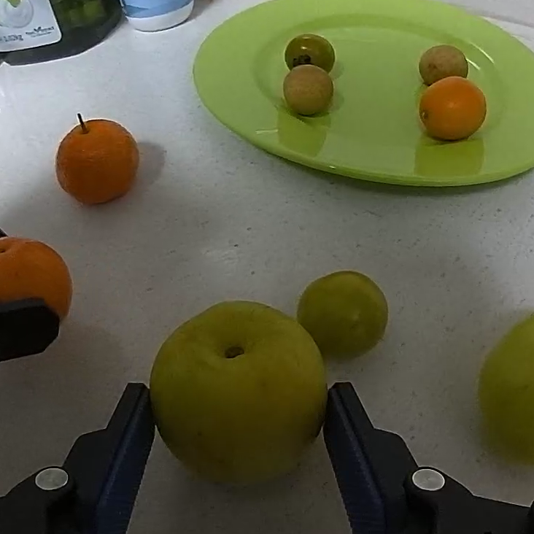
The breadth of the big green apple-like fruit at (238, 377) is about 4.4 cm.
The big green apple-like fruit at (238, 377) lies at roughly 10.1 cm from the camera.
